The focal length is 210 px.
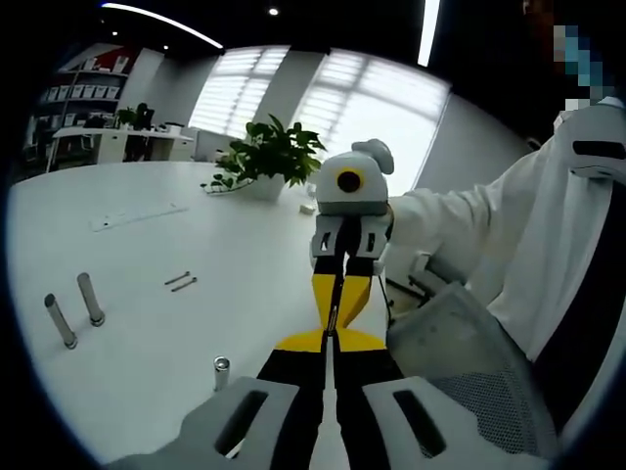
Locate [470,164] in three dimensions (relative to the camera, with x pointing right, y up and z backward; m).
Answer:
(1.812, 0.915, -1.975)

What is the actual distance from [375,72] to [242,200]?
2640 millimetres

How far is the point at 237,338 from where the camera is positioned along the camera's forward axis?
225mm

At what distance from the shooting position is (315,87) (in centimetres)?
232.0

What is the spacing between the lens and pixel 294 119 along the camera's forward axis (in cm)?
247.4

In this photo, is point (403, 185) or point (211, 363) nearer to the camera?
point (211, 363)

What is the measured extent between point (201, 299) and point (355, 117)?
8.701 feet

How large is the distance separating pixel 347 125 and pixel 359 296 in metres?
2.633

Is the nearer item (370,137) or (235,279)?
(235,279)

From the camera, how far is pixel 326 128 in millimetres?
2413

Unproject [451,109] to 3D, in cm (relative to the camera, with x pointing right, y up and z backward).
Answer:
(161.4, 164.5, -188.8)

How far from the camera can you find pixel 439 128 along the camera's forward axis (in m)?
2.015

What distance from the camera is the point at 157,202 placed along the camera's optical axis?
0.428 m

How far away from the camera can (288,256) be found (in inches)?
19.15

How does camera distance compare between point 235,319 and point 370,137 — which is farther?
point 370,137

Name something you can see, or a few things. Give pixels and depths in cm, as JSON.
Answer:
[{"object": "cotter pin", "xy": [333, 311], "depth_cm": 14.9}]

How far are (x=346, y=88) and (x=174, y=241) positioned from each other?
2803 mm

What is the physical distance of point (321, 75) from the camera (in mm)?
2254
